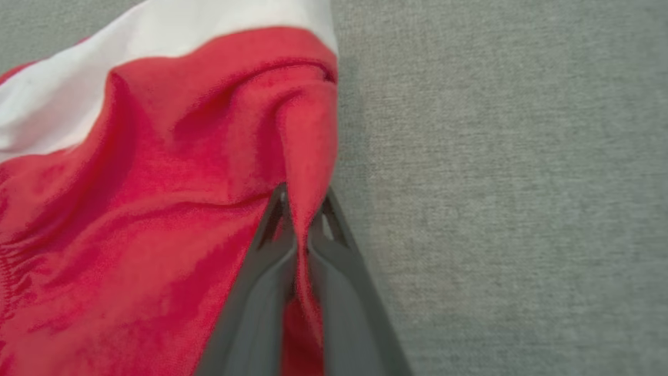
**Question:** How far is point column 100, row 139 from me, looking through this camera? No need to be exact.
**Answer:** 4 in

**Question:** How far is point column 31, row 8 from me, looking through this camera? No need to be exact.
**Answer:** 7 in

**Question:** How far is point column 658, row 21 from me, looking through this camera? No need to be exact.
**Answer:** 6 in

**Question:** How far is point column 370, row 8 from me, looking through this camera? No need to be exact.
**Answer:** 6 in

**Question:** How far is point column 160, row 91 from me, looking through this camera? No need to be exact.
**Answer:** 4 in

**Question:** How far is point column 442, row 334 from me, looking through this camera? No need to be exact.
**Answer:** 5 in

